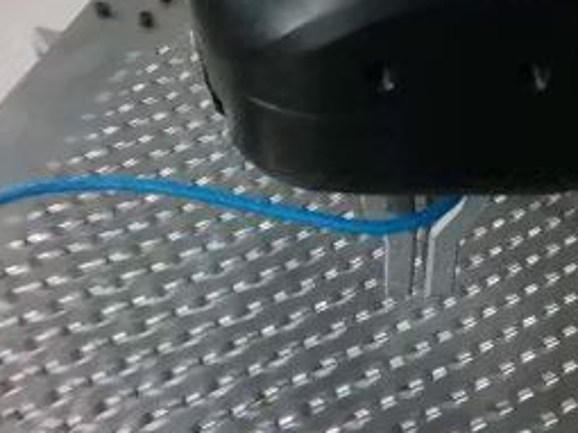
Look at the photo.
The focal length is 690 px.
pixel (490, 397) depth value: 11.8 inches.
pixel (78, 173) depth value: 15.0 inches.
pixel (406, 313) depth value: 12.9 inches.
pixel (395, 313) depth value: 12.9 inches.
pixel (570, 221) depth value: 14.7 inches.
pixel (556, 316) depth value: 13.0 inches.
